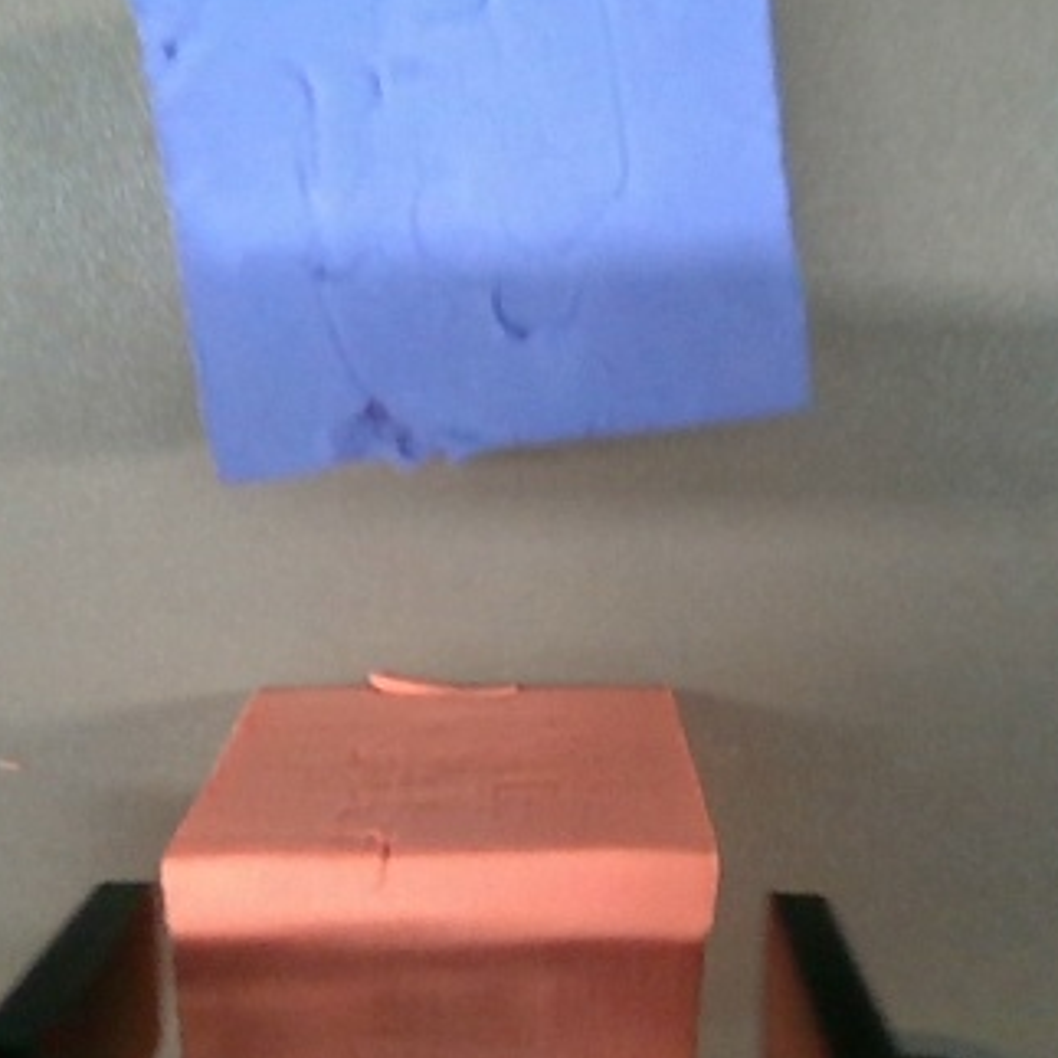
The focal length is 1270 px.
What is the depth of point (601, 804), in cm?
15.1
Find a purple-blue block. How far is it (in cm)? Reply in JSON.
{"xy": [466, 132], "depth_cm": 12.4}
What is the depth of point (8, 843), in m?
0.195
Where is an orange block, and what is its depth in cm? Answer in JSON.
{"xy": [440, 836], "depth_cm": 14.2}
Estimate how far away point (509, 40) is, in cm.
12.2
